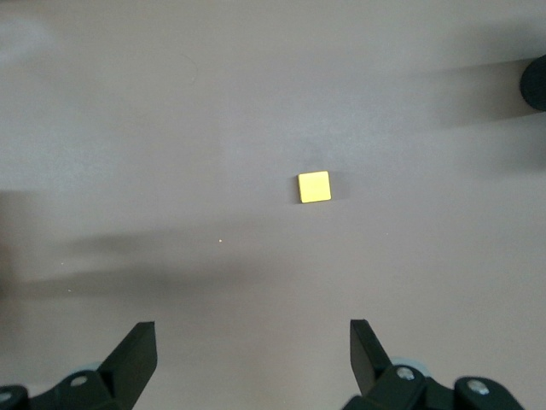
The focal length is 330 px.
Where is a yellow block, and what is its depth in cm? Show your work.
Position in the image: (313, 184)
Opposite edges: (299, 188), (329, 184)
Span in pixels = √((329 − 299)² + (188 − 184)²) = 30 px
Physical span ≈ 5.3 cm
Distance = focal length × physical span ÷ span in pixels = 330 × 5.3 ÷ 30 = 58.3 cm
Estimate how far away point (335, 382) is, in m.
0.643
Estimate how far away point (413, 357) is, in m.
0.634
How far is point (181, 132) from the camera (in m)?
0.605
